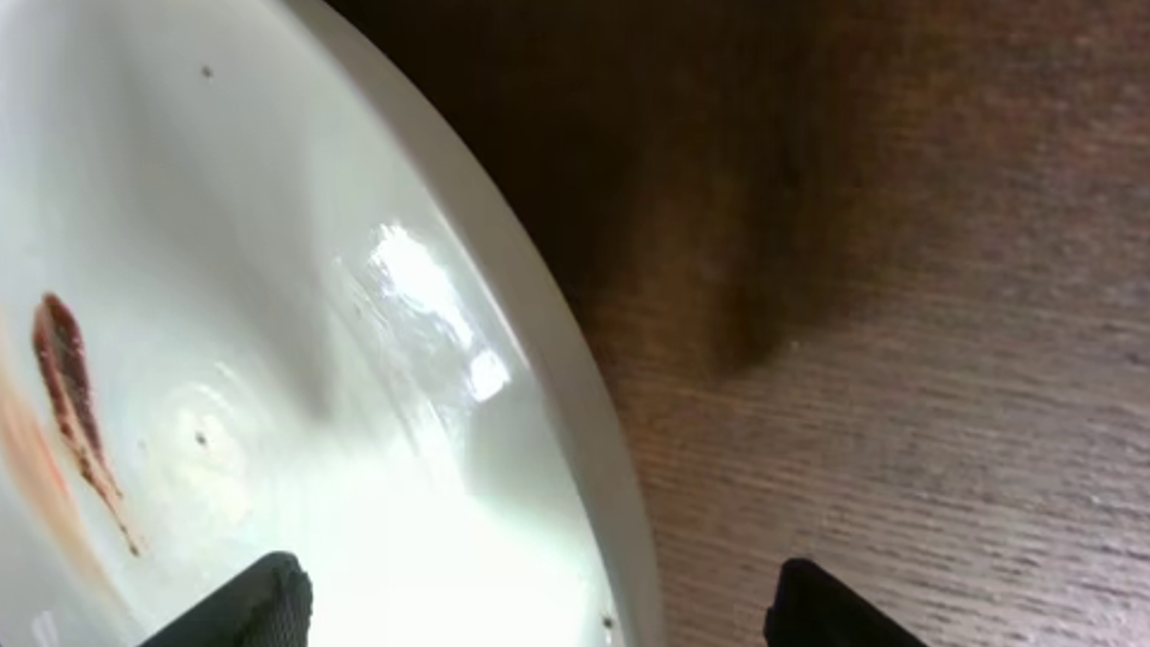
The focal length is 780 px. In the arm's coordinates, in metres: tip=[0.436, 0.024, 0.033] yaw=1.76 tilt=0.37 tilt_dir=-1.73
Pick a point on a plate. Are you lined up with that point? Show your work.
Plate: pixel (217, 345)
Where the gripper would land: (621, 446)
Error right in the image: about -0.071 m
Error up in the image: about 0.014 m
Image right, in the arm's axes = (cos(yaw), sin(yaw)) = (cos(1.76), sin(1.76)) = (-0.188, 0.982)
Image up, in the arm's axes = (-sin(yaw), cos(yaw)) = (-0.982, -0.188)
Move = error right * image right + error up * image up = -0.071 * (-0.188, 0.982) + 0.014 * (-0.982, -0.188) = (0.000, -0.072) m
Goal = tip + move = (0.436, 0.024) + (0.000, -0.072) = (0.436, -0.048) m
Length of the move = sqrt(0.000^2 + (-0.072)^2) = 0.072 m
Lined up (within 0.02 m)? 0.072 >= 0.02, so no
